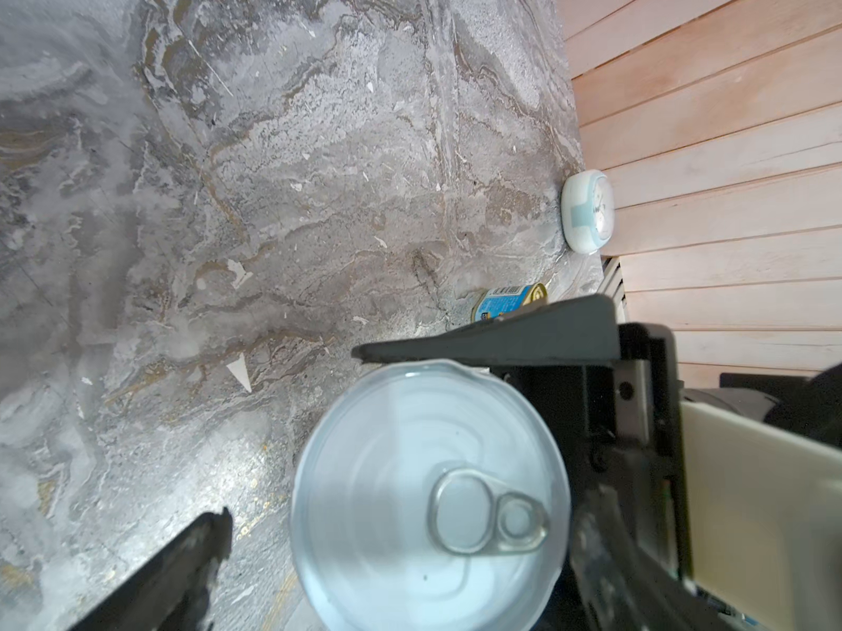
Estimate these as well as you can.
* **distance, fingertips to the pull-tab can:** 1.3 centimeters
